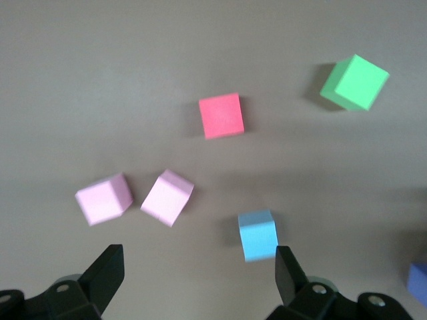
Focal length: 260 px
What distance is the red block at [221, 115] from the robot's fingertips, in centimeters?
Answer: 27.4 cm in a straight line.
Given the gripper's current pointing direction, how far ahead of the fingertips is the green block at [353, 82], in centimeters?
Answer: Something like 23.7 cm.
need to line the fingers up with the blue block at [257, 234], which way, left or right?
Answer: Should be right.
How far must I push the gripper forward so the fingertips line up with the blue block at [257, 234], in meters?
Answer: 0.267 m or so.
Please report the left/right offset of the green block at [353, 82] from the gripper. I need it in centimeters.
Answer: From here, 21.7 cm to the right.
